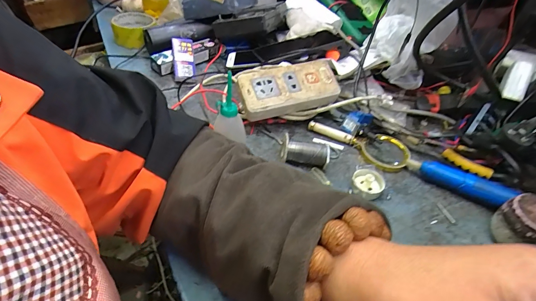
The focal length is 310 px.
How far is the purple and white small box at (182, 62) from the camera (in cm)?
57.1
